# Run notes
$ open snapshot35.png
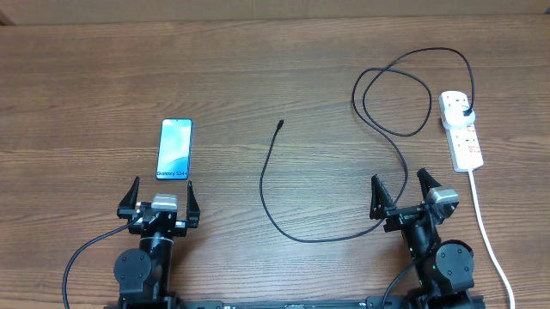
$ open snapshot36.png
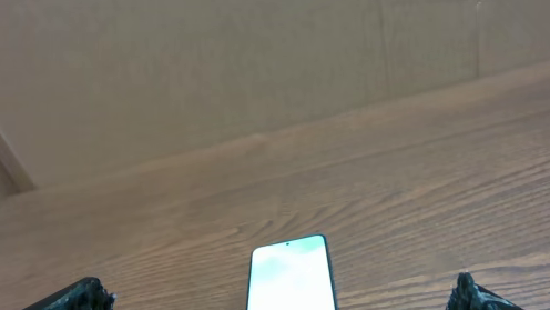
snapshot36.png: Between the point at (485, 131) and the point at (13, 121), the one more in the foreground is the point at (485, 131).
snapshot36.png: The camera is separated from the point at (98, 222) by 50.6 cm.
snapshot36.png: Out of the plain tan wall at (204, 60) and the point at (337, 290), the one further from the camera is the plain tan wall at (204, 60).
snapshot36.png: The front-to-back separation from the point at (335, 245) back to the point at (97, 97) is 26.7 cm.
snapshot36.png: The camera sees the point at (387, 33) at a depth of 56.3 cm.
